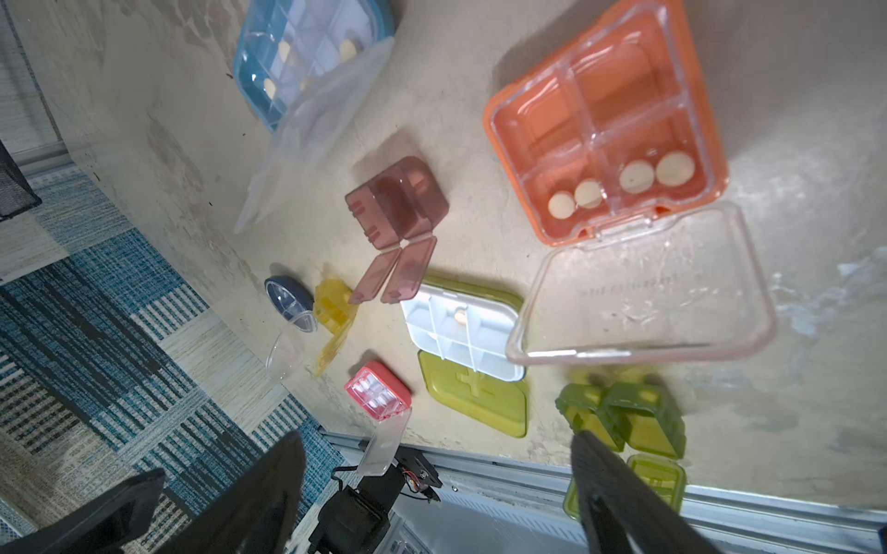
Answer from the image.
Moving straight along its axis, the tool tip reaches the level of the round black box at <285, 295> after 23.8 cm.
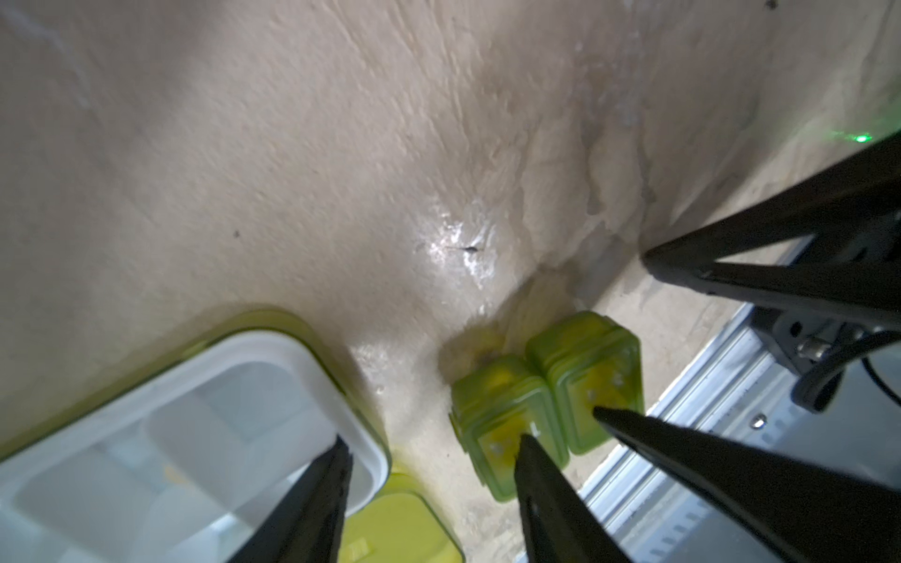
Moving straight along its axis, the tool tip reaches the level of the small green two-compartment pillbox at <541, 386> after 0.7 cm.
